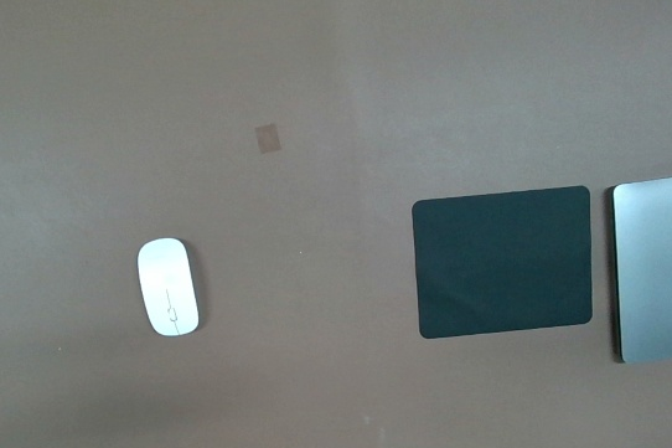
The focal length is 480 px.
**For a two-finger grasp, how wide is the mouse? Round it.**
6 cm

